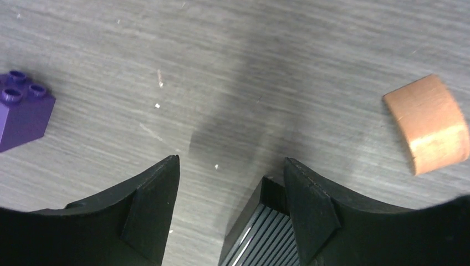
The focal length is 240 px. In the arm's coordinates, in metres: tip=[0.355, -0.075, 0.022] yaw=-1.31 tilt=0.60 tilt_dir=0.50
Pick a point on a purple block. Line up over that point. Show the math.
Purple block: pixel (26, 100)
Spot straight below the gripper: (233, 158)
Offset right in the image ≈ -0.130 m
Offset up in the image ≈ 0.038 m
Image right, in the arm's axes = (cos(yaw), sin(yaw)) = (cos(-1.31), sin(-1.31)) = (0.258, -0.966)
Image up, in the arm's axes = (-sin(yaw), cos(yaw)) = (0.966, 0.258)
Move = offset right × image right + offset up × image up = -0.130 × (0.258, -0.966) + 0.038 × (0.966, 0.258) = (0.003, 0.135) m
Target = tip + move = (0.355, -0.075) + (0.003, 0.135) = (0.358, 0.060) m
Length of the move = √(0.003² + 0.135²) = 0.135 m
Already lined up (within 0.02 m)? 0.135 ≥ 0.02, so no
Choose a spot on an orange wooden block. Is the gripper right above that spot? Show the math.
Orange wooden block: pixel (422, 103)
Spot straight below the gripper: (233, 158)
Offset right in the image ≈ 0.097 m
Offset up in the image ≈ 0.041 m
Image right, in the arm's axes = (cos(yaw), sin(yaw)) = (cos(-1.31), sin(-1.31)) = (0.258, -0.966)
Image up, in the arm's axes = (-sin(yaw), cos(yaw)) = (0.966, 0.258)
Move = offset right × image right + offset up × image up = 0.097 × (0.258, -0.966) + 0.041 × (0.966, 0.258) = (0.065, -0.083) m
Target = tip + move = (0.355, -0.075) + (0.065, -0.083) = (0.420, -0.158) m
Length of the move = √(0.065² + (-0.083)²) = 0.105 m
Lined up (within 0.02 m)? 0.105 ≥ 0.02, so no
